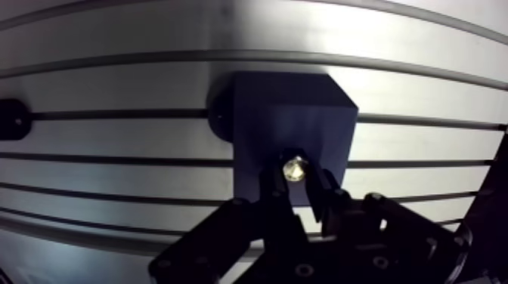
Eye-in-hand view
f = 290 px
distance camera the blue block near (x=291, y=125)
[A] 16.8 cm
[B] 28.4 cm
A
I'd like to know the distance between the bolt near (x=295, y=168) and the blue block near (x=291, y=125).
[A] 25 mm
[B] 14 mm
A
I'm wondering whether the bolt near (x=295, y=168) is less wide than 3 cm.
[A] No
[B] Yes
B
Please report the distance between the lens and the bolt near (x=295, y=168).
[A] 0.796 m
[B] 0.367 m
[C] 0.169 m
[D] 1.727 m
C
